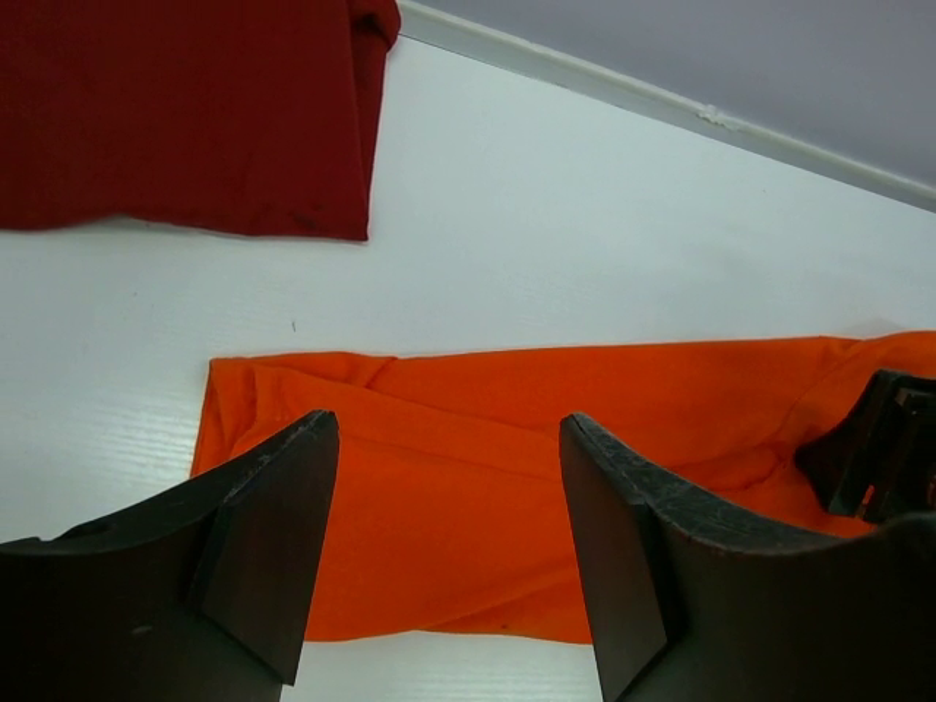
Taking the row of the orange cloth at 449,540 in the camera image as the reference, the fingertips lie above it.
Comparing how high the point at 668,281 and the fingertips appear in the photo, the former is higher.
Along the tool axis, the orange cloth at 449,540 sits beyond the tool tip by 0.05 m.
